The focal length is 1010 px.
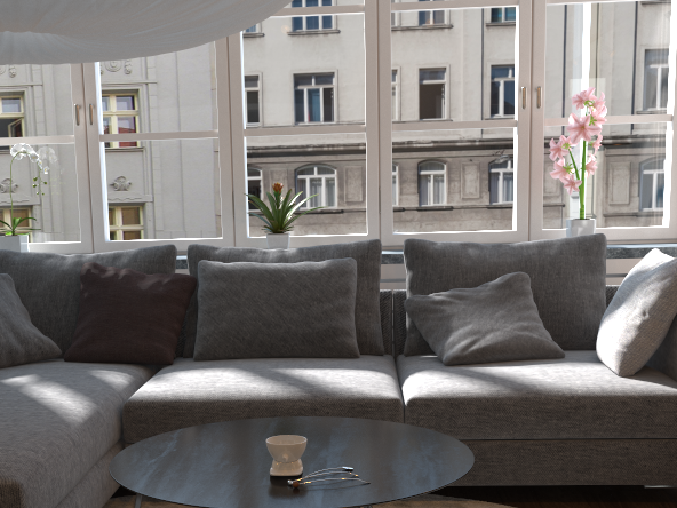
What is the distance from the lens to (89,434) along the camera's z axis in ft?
9.92

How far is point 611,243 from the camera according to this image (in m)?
4.82

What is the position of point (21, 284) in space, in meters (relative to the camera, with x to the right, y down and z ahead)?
(-1.33, 0.12, 4.20)

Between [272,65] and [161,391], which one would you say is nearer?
[161,391]

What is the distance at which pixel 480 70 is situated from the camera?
189 feet

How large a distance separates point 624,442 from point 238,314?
5.06ft

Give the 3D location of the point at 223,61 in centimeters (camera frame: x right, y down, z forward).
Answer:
(-54, -88, 480)

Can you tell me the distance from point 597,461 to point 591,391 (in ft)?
0.75

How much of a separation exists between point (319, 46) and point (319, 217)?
969 centimetres

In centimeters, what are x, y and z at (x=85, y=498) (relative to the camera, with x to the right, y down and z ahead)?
(-75, 72, 292)

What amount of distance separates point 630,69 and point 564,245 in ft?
168

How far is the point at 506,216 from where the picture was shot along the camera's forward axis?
2252 inches

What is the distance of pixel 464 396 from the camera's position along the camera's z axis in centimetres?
335

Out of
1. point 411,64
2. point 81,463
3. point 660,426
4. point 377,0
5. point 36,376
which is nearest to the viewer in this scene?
point 81,463

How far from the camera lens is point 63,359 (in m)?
4.07

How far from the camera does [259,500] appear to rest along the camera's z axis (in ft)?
6.49

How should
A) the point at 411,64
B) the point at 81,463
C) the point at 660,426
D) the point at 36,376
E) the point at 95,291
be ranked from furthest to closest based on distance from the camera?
the point at 411,64
the point at 95,291
the point at 36,376
the point at 660,426
the point at 81,463

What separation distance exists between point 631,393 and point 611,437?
0.53 feet

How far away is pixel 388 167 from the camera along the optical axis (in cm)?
481

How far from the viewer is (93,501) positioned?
3001 millimetres

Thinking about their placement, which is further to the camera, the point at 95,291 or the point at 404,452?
the point at 95,291

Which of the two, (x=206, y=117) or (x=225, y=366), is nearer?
(x=225, y=366)

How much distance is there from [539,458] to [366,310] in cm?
109
